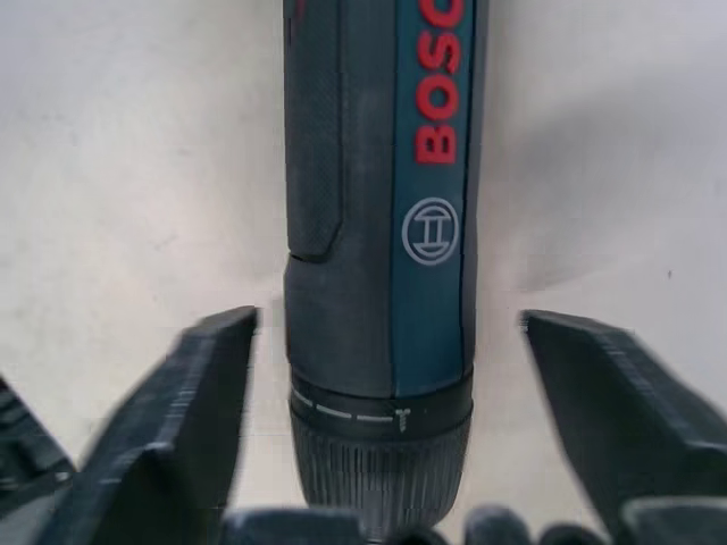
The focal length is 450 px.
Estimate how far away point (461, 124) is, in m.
0.078
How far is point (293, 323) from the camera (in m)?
0.093
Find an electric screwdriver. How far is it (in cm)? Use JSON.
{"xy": [384, 74], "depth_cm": 7.2}
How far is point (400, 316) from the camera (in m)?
0.083
